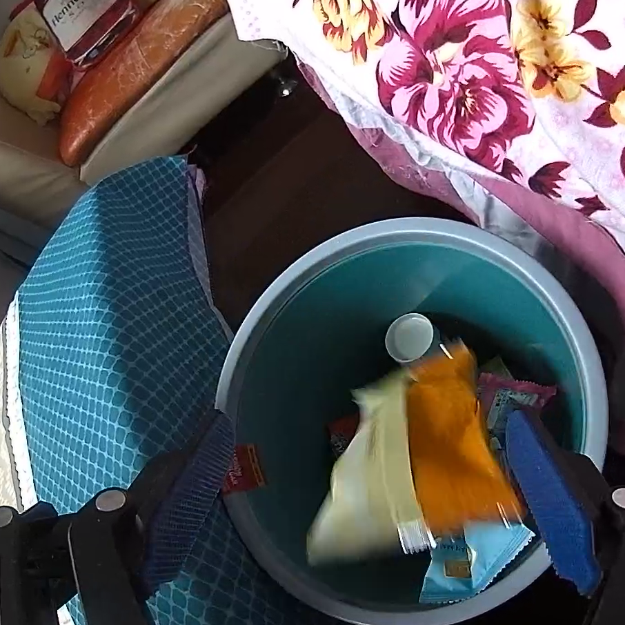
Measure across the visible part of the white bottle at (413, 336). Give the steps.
True size ≈ 4.4 cm
Edge pixels: (385, 349), (434, 327)
Size in the image = √((434 − 385)² + (349 − 327)²) = 54 px
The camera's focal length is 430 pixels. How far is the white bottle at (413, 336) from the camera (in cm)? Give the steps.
Distance from the camera = focal length × true size / size in the image = 430 × 4.4 / 54 = 35.0 cm
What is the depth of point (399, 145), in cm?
50.1
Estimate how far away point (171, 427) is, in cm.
24.4
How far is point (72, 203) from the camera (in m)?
0.941
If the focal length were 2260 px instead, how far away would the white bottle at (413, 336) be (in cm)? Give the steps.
Distance from the camera = focal length × true size / size in the image = 2260 × 4.4 / 54 = 184.1 cm
